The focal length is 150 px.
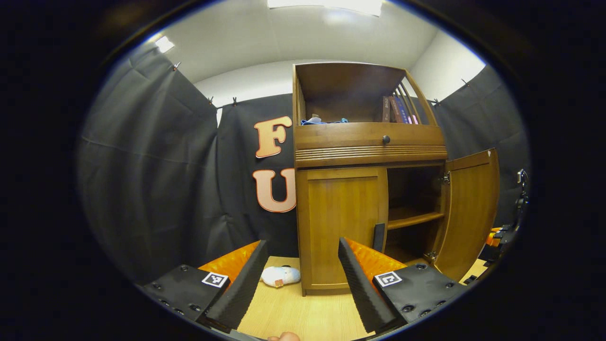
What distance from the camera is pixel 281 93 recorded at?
113.8cm

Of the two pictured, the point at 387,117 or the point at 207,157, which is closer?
the point at 387,117

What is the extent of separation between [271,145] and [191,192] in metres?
0.638

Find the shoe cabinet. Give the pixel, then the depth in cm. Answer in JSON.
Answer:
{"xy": [369, 142], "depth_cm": 42.6}

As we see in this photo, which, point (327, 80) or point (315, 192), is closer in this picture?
point (315, 192)

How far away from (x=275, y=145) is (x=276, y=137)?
0.068 meters

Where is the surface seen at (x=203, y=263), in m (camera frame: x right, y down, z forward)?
(-0.642, 0.676, 0.651)

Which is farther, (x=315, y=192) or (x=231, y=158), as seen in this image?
(x=231, y=158)

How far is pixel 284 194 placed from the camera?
3.171 ft

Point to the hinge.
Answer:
[445, 178]

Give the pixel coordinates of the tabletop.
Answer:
[293, 312]

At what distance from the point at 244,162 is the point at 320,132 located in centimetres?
75.3

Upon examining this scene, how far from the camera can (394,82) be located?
25.05 inches

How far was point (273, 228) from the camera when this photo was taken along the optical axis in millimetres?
972

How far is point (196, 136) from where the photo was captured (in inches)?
31.61

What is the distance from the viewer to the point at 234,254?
106 mm

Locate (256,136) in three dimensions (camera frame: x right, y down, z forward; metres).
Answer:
(-0.338, -0.293, 1.043)

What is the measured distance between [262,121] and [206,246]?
1.091 m

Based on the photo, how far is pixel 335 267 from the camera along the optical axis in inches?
15.34

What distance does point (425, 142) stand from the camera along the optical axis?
0.406 m
